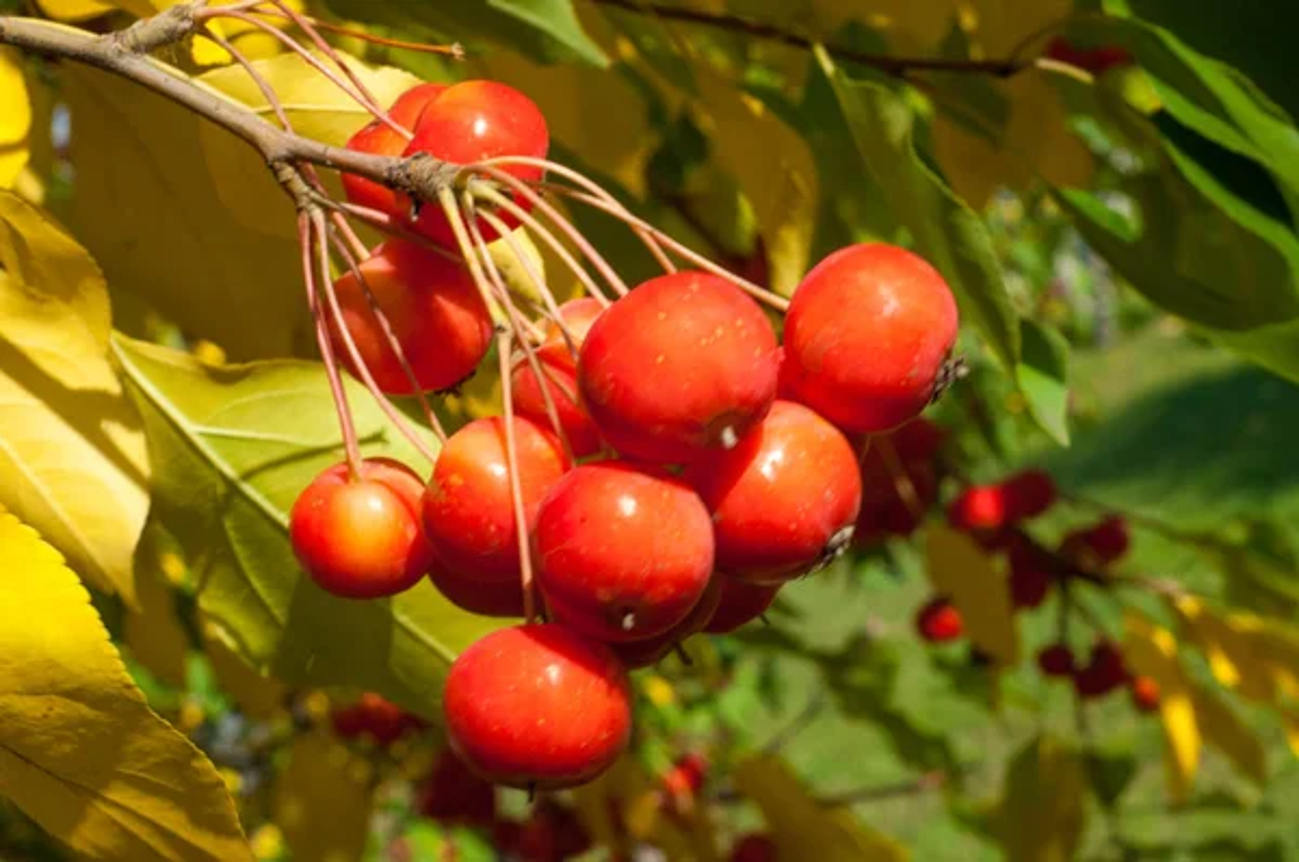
[INFO] the cluster of crabapples at <602, 453>–the red crabapple at <678, 369> distance (centimeters): 2.9
[INFO] distance camera to the cluster of crabapples at <602, 453> (centimeters): 28.9
[INFO] nearest pick (point <483, 135>, the green leaf at <247, 507>): point <483, 135>
[INFO] farther item, point <745, 141> vs point <496, 473>: point <745, 141>
